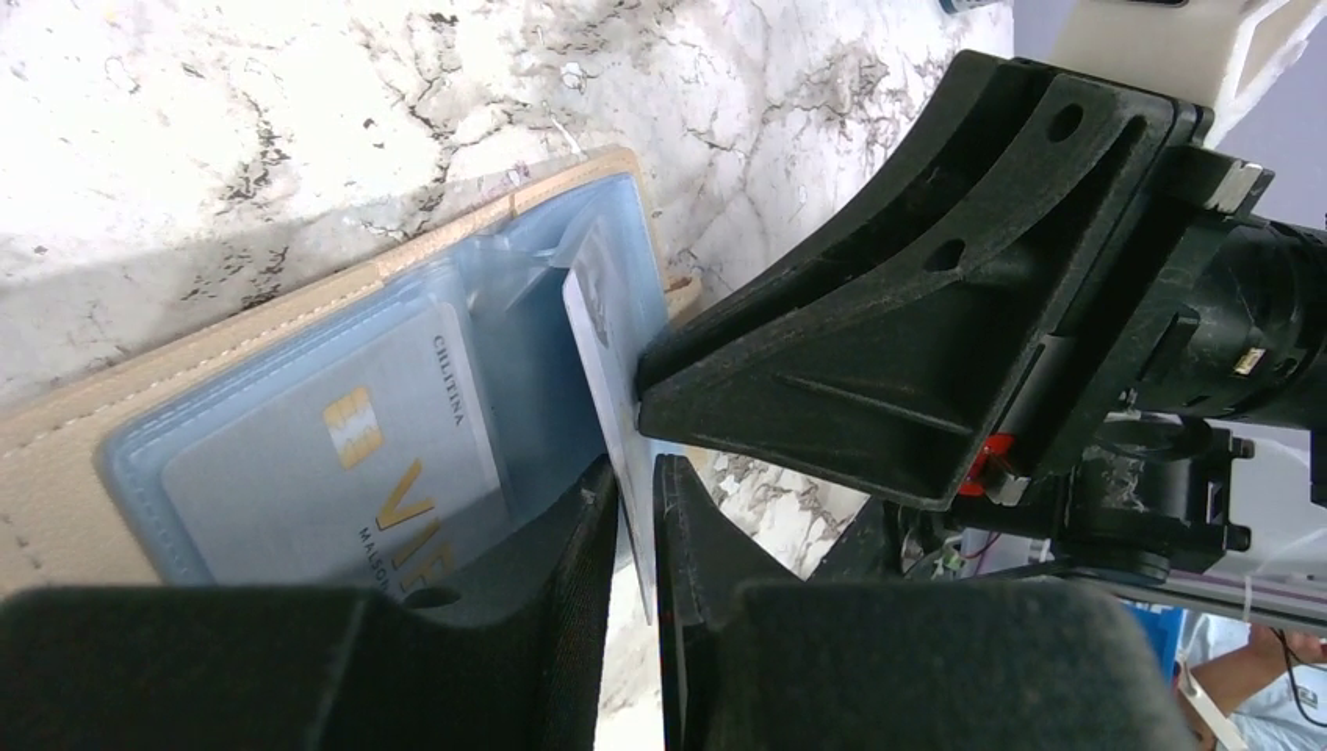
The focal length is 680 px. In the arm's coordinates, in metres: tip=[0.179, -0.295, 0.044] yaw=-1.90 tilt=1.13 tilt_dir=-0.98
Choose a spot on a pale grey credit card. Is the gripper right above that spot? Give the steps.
Pale grey credit card: at (338, 488)
Where the gripper would land: (544, 454)
Gap right in the image ≈ -0.052 m
Gap up in the image ≈ 0.000 m
Image right, in the arm's axes = (cos(yaw), sin(yaw)) = (cos(-1.90), sin(-1.90)) = (-0.323, -0.946)
Image up, in the arm's axes = (-sin(yaw), cos(yaw)) = (0.946, -0.323)
Move = gap right × image right + gap up × image up = -0.052 × (-0.323, -0.946) + 0.000 × (0.946, -0.323) = (0.017, 0.049) m
New position = tip + move = (0.179, -0.295) + (0.017, 0.049) = (0.196, -0.246) m
Length of the move = √(0.017² + 0.049²) = 0.052 m
Lined up (within 0.02 m)? 0.052 ≥ 0.02, so no
